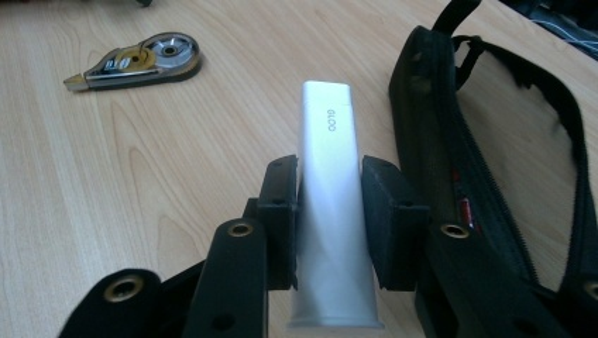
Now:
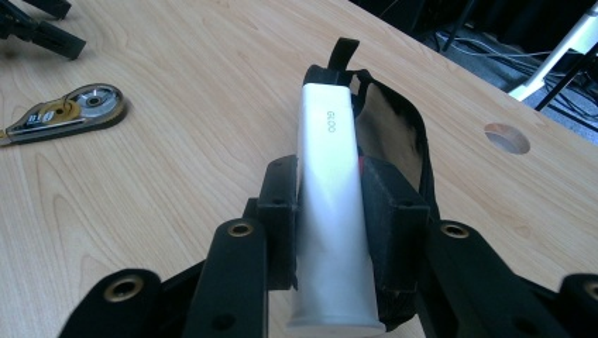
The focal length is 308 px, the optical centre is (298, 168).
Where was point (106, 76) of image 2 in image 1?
[178, 26]
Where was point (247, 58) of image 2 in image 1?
[326, 18]
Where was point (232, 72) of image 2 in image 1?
[309, 32]
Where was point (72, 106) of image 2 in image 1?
[148, 54]
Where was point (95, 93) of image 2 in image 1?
[172, 42]
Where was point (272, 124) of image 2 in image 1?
[356, 93]
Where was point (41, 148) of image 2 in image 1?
[116, 97]
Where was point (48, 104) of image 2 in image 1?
[124, 51]
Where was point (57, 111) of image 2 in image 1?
[133, 59]
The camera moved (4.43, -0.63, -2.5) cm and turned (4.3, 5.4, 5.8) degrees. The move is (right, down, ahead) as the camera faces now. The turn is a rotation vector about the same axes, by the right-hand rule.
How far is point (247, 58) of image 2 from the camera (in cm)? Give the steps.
Match in image 1: (326, 18)
Lens distortion: small
Without the rotation = (326, 18) rotated by (-4.3, -5.4, -5.8) degrees = (283, 45)
Parallax in x = 283 − 247 = 36 px
Pixels from centre = 283 − 298 = -15 px
Depth = (focal length × move right − pixels from centre × move ahead) ÷ parallax = (308 × 4.43 − (-15) × (-2.5)) ÷ 36 = (1364.44 − 37.5) ÷ 36 = 1326.94 ÷ 36 = 36.9 cm
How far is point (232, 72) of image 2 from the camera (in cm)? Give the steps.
Match in image 1: (309, 32)
Lens distortion: small
Without the rotation = (309, 32) rotated by (-4.3, -5.4, -5.8) degrees = (268, 59)
Parallax in x = 268 − 232 = 36 px
Pixels from centre = 268 − 298 = -30 px
Depth = (focal length × move right − pixels from centre × move ahead) ÷ parallax = (308 × 4.43 − (-30) × (-2.5)) ÷ 36 = (1364.44 − 75) ÷ 36 = 1289.44 ÷ 36 = 35.8 cm
